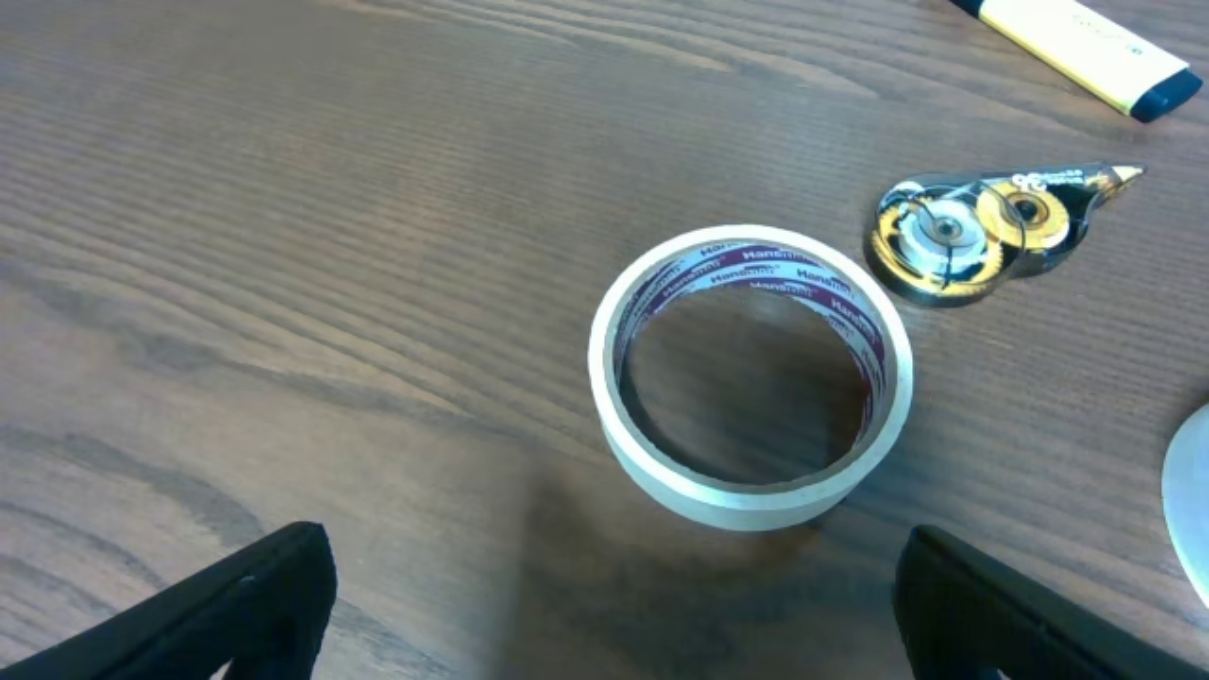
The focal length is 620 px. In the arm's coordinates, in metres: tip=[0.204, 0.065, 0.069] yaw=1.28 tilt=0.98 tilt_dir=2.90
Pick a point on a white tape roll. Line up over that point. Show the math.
White tape roll: at (750, 378)
Spot straight below the gripper: (629, 614)
Offset right in the picture ≈ 0.040 m
Offset up in the picture ≈ 0.069 m
Picture right, in the arm's axes = (cos(yaw), sin(yaw)) = (cos(1.28), sin(1.28)) = (0.287, 0.958)
Picture up, in the arm's axes = (-sin(yaw), cos(yaw)) = (-0.958, 0.287)
Move = offset right × picture right + offset up × picture up = 0.040 × (0.287, 0.958) + 0.069 × (-0.958, 0.287) = (-0.055, 0.058) m
Target = tip + move = (0.204, 0.065) + (-0.055, 0.058) = (0.149, 0.123) m
Distance to move = √((-0.055)² + 0.058²) = 0.080 m
Lined up to begin with (within 0.02 m)? 0.080 ≥ 0.02, so no
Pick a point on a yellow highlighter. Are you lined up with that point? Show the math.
Yellow highlighter: at (1077, 38)
Spot straight below the gripper: (629, 614)
Offset right in the picture ≈ 0.181 m
Offset up in the picture ≈ 0.205 m
Picture right, in the arm's axes = (cos(yaw), sin(yaw)) = (cos(1.28), sin(1.28)) = (0.287, 0.958)
Picture up, in the arm's axes = (-sin(yaw), cos(yaw)) = (-0.958, 0.287)
Move = offset right × picture right + offset up × picture up = 0.181 × (0.287, 0.958) + 0.205 × (-0.958, 0.287) = (-0.144, 0.232) m
Target = tip + move = (0.204, 0.065) + (-0.144, 0.232) = (0.060, 0.297) m
Distance to move = √((-0.144)² + 0.232²) = 0.273 m
Lined up (within 0.02 m)? 0.273 ≥ 0.02, so no
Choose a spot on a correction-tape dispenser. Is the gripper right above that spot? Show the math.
Correction-tape dispenser: at (983, 223)
Spot straight below the gripper: (629, 614)
Offset right in the picture ≈ 0.120 m
Offset up in the picture ≈ 0.116 m
Picture right, in the arm's axes = (cos(yaw), sin(yaw)) = (cos(1.28), sin(1.28)) = (0.287, 0.958)
Picture up, in the arm's axes = (-sin(yaw), cos(yaw)) = (-0.958, 0.287)
Move = offset right × picture right + offset up × picture up = 0.120 × (0.287, 0.958) + 0.116 × (-0.958, 0.287) = (-0.077, 0.148) m
Target = tip + move = (0.204, 0.065) + (-0.077, 0.148) = (0.127, 0.213) m
Distance to move = √((-0.077)² + 0.148²) = 0.167 m
Lined up (within 0.02 m)? 0.167 ≥ 0.02, so no
